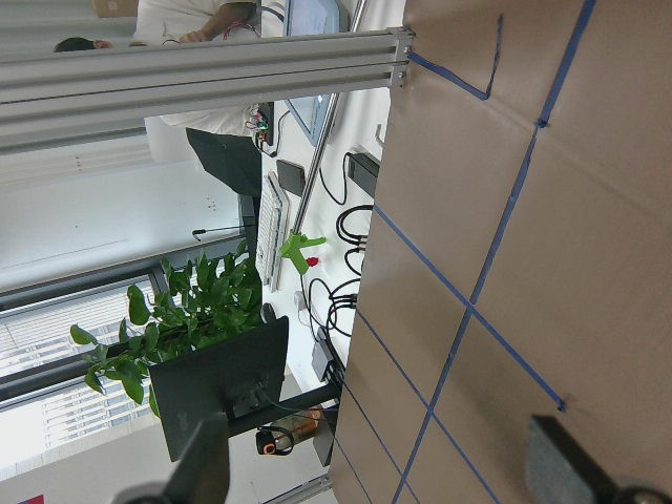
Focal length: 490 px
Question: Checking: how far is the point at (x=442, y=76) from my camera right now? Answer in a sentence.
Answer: The estimated depth of the point at (x=442, y=76) from the camera is 55.8 centimeters.

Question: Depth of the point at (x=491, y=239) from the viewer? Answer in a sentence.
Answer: From where the picture was taken, the point at (x=491, y=239) is about 55.7 centimeters away.

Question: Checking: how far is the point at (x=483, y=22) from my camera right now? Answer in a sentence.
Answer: The point at (x=483, y=22) lies at roughly 48.7 centimeters from the camera.

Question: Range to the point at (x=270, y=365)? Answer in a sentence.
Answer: In camera coordinates, the point at (x=270, y=365) has a depth of 119.9 centimeters.

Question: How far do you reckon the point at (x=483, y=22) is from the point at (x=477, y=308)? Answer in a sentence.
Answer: Going straight from the point at (x=483, y=22) to the point at (x=477, y=308) covers 32.5 centimeters.

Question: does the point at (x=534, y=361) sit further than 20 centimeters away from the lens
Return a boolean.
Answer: true

